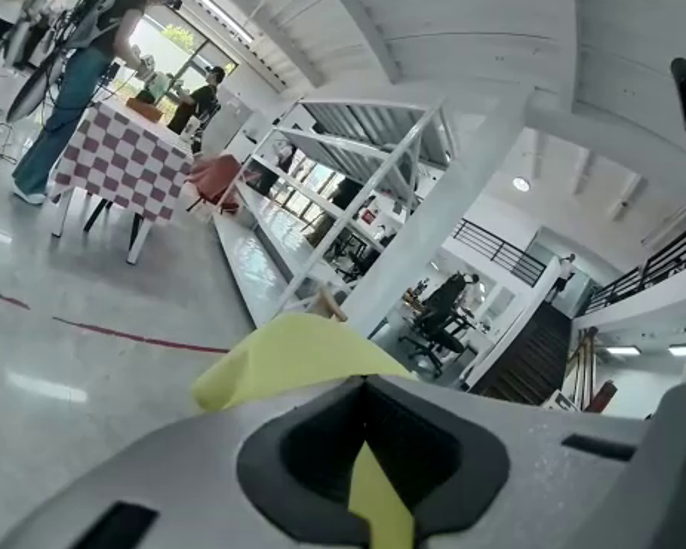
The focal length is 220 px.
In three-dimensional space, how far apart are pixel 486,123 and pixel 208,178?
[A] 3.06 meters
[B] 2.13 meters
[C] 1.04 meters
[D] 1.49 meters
[A]
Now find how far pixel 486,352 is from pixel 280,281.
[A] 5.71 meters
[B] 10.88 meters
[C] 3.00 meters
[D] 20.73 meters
[C]
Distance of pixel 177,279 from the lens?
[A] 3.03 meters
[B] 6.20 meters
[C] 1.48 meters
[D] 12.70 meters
[C]
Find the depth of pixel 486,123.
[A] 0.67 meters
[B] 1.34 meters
[B]
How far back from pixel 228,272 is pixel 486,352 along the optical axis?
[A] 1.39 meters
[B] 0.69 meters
[B]
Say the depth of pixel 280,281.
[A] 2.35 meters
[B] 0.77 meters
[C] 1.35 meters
[A]
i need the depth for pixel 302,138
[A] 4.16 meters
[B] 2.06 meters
[B]
